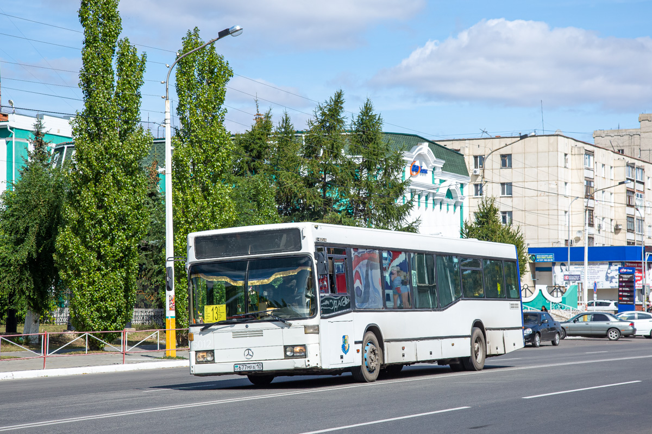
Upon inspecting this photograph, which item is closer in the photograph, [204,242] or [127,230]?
[204,242]

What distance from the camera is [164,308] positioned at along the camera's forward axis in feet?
130

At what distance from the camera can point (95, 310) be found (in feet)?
95.2

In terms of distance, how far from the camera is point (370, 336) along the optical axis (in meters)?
15.6

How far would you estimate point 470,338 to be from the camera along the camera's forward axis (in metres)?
19.0

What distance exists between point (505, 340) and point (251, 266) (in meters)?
8.75

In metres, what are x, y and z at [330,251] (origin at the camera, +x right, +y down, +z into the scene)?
(0.07, 0.62, 14.81)

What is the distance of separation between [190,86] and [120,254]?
6.97 metres

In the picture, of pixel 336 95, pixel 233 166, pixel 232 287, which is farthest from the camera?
pixel 233 166

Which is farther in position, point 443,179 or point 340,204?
point 443,179

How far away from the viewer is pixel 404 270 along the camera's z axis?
1695cm

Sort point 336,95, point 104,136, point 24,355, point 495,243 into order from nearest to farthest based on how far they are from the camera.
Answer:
point 495,243 < point 24,355 < point 104,136 < point 336,95

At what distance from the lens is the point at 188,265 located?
14945 millimetres

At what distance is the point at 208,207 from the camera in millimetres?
31438

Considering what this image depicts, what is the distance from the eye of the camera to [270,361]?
1416 cm

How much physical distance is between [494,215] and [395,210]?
22.0 m

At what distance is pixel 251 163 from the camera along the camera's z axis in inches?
2039

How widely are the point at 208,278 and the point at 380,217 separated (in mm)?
28459

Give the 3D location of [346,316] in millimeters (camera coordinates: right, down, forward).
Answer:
(379, 1804, 14891)

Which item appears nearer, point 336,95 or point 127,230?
point 127,230

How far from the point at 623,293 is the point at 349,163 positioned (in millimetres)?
27897

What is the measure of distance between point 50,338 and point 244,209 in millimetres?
16391

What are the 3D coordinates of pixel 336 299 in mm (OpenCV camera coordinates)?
(189, 1466, 14656)
